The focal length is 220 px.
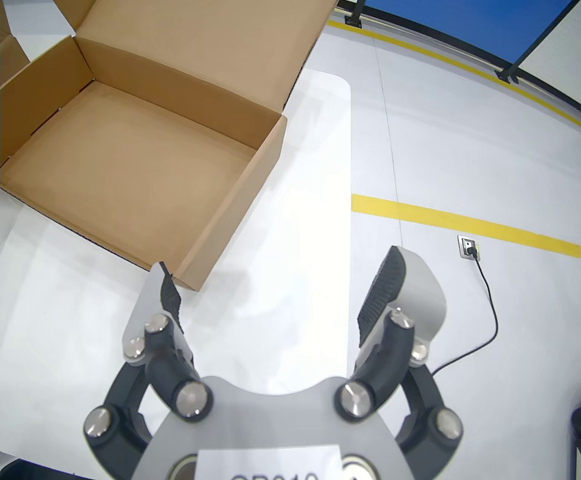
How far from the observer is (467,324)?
800 mm

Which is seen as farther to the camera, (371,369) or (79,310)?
(79,310)

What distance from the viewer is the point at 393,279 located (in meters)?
0.089

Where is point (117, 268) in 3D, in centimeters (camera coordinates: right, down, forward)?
(-17.8, 3.1, 22.1)

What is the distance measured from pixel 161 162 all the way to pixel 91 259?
138 mm

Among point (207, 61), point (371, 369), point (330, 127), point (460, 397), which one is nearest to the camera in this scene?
point (371, 369)

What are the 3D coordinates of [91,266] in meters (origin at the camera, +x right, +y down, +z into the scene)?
(-0.206, 0.029, 0.217)

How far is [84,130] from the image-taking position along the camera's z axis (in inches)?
10.86

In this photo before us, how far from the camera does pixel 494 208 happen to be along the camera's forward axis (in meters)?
1.015

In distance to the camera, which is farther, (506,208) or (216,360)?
(506,208)

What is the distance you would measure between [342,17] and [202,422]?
2.103 meters

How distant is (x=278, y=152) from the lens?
0.885 ft

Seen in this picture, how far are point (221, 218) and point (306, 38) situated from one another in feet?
0.724

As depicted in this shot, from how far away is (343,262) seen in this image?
0.265 metres

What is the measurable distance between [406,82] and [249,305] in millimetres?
1633

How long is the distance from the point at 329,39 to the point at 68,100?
157.1 centimetres

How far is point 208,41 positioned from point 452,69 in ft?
6.388

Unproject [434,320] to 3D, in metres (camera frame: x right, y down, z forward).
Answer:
(0.054, 0.030, 0.079)

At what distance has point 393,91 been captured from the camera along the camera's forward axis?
1.204 meters

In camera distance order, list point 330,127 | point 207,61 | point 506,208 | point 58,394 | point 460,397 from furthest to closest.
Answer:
1. point 506,208
2. point 460,397
3. point 330,127
4. point 207,61
5. point 58,394

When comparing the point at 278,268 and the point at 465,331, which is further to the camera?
the point at 465,331

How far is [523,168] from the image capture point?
1155 millimetres

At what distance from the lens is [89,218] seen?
0.241 metres
